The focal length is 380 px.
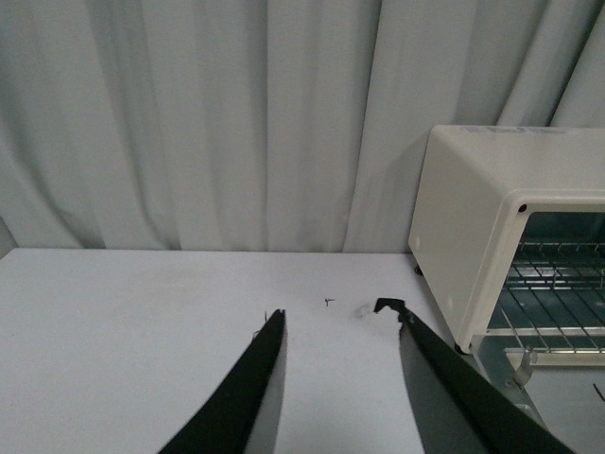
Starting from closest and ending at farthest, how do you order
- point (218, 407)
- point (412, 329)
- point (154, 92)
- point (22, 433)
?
1. point (218, 407)
2. point (412, 329)
3. point (22, 433)
4. point (154, 92)

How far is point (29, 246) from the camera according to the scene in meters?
0.575

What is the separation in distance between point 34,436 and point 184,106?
36.1 centimetres

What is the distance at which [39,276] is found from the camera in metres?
0.520

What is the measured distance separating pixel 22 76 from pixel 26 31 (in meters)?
0.053

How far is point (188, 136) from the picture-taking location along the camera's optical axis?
0.464 m

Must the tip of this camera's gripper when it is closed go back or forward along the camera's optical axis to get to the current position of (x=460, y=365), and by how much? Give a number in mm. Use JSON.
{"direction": "back", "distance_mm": 24}

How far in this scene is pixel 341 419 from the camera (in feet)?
1.148

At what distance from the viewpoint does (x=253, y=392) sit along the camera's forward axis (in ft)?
0.227

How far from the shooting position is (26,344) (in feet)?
1.375

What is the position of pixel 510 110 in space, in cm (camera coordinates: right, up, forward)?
(25.1, 14.7, 45.0)

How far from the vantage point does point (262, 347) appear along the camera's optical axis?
8.2 cm

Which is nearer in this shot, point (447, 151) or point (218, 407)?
point (218, 407)

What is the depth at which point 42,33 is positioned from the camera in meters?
0.405

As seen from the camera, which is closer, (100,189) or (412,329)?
(412,329)

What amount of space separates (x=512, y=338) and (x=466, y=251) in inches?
3.78

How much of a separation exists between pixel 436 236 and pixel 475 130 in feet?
0.432

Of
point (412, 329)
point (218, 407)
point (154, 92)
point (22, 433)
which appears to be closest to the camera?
point (218, 407)

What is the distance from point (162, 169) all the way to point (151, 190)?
1.58 inches

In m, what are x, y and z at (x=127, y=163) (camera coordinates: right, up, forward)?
(-0.226, 0.089, 0.484)

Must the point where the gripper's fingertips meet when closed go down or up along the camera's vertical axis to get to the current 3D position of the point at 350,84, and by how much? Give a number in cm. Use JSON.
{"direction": "up", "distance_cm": 19.0}

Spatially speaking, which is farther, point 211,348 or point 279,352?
point 211,348

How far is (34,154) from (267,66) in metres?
0.331

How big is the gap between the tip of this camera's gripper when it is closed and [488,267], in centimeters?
27.6

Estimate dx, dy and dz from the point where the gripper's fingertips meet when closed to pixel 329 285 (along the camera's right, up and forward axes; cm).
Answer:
(2.8, -5.1, 41.4)

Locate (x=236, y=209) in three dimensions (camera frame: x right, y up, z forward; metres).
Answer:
(-0.092, 0.032, 0.531)

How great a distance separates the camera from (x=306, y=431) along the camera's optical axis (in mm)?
340
